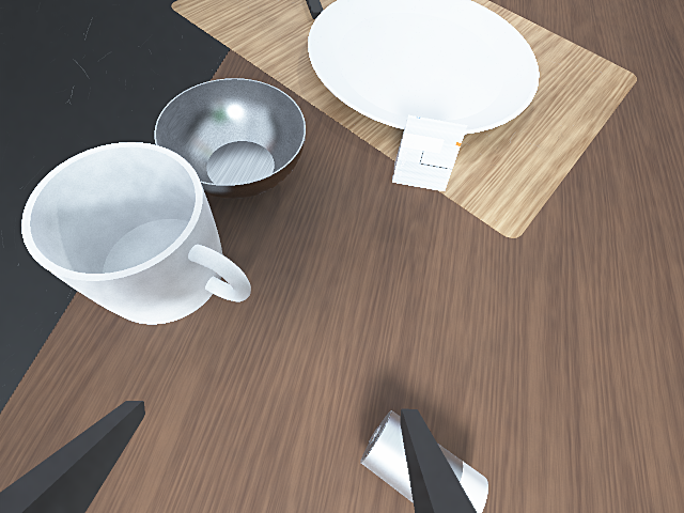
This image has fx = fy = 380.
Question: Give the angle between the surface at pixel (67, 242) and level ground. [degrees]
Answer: 88°.

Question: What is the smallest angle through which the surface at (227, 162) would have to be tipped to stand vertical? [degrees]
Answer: 90°.

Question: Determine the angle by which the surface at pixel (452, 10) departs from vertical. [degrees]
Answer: 66°.

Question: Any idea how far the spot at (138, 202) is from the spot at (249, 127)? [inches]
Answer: 4.6 inches.

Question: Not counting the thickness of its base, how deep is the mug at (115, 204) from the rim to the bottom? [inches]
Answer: 2.8 inches.

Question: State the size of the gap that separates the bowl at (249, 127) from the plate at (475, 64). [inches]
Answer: 2.3 inches.

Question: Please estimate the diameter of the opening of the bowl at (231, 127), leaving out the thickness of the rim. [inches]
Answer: 4.2 inches.

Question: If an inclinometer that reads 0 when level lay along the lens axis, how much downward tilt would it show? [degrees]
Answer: 62°.

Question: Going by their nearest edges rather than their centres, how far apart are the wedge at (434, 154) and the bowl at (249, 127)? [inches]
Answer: 3.0 inches.

